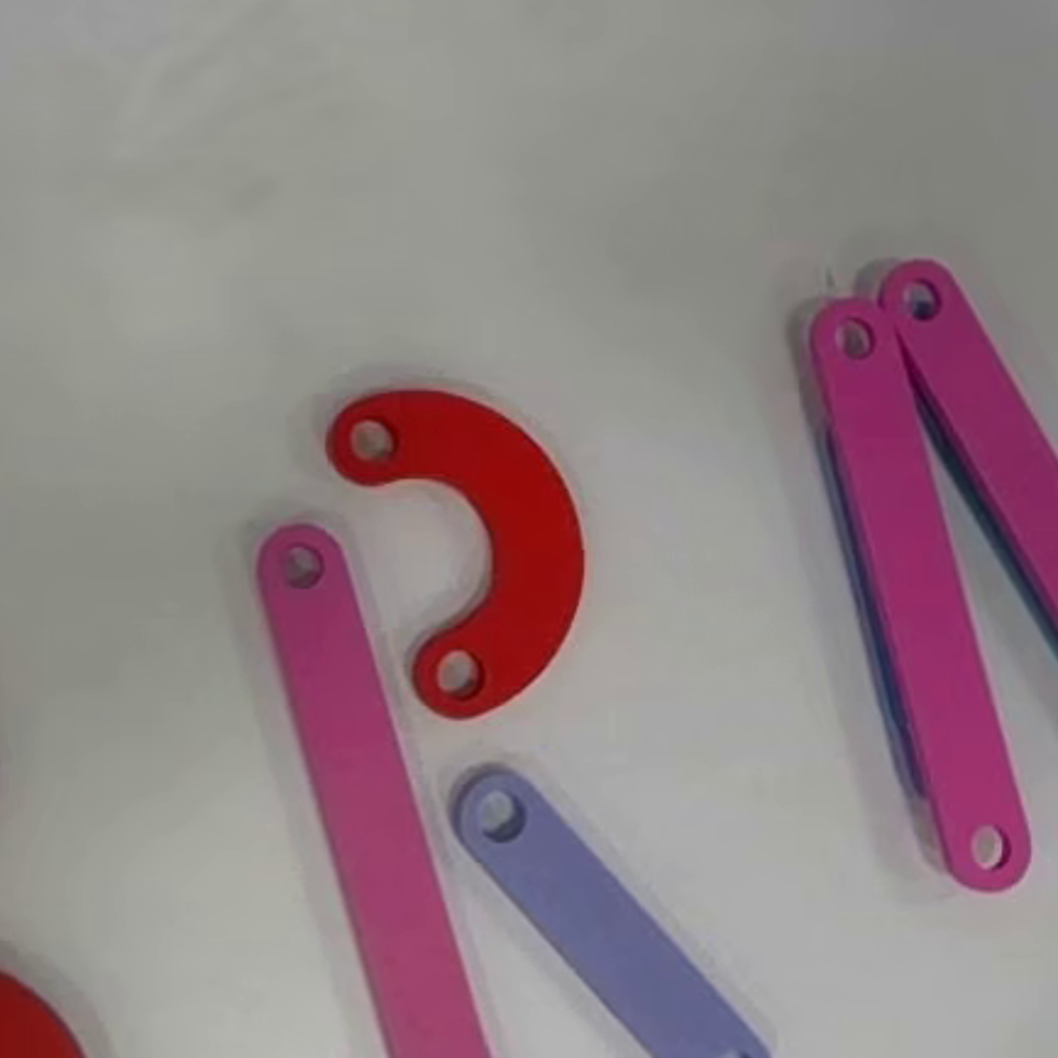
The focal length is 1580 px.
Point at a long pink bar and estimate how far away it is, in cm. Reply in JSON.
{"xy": [861, 372], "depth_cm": 34.3}
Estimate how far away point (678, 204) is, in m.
0.354
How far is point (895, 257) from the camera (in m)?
0.364
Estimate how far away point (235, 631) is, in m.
0.315
